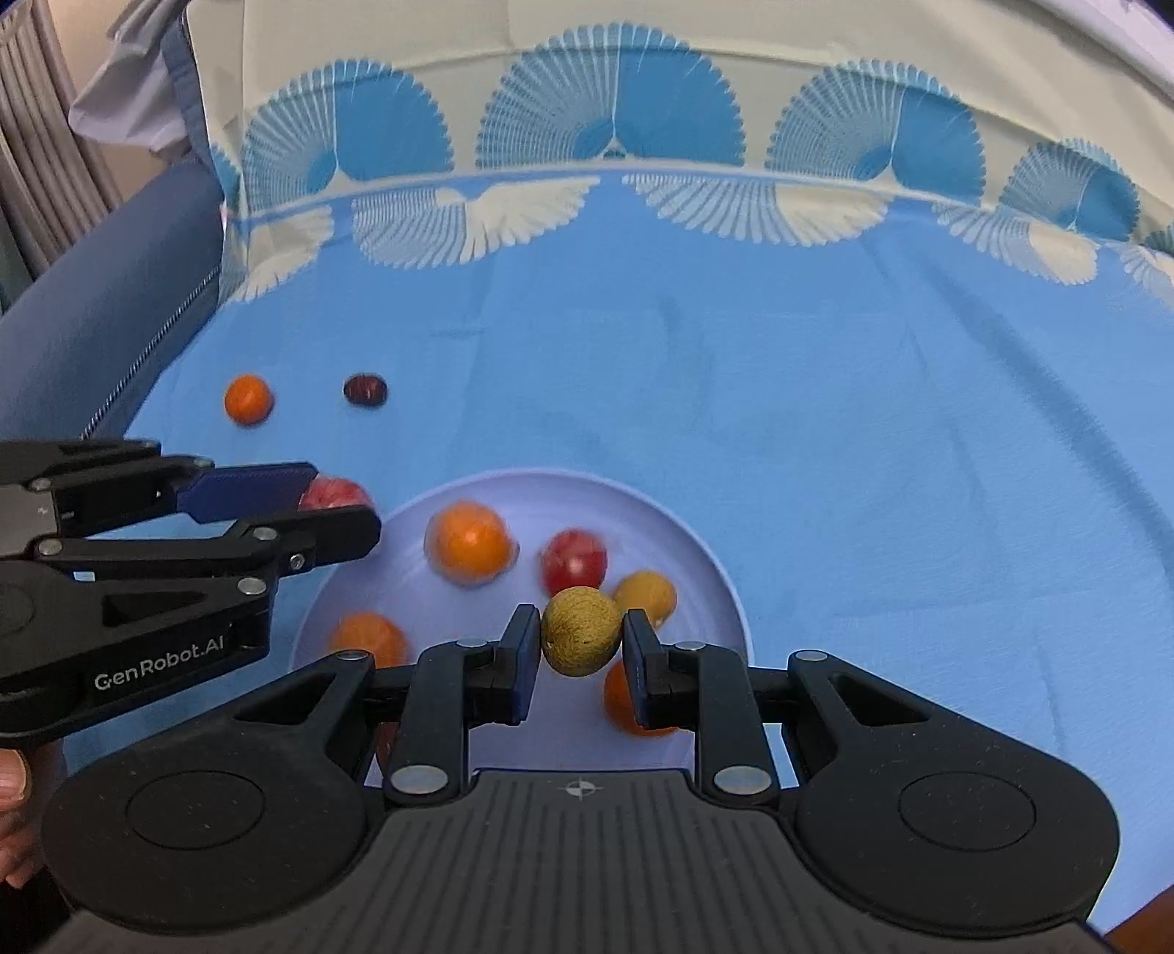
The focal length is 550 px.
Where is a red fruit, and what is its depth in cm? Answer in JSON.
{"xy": [577, 555], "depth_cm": 23.3}
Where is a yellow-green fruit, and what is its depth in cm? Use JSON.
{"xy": [580, 621], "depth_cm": 13.6}
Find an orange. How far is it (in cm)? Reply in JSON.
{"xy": [246, 398], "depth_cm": 34.1}
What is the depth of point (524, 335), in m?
0.372
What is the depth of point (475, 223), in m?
0.480
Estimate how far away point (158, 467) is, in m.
0.140
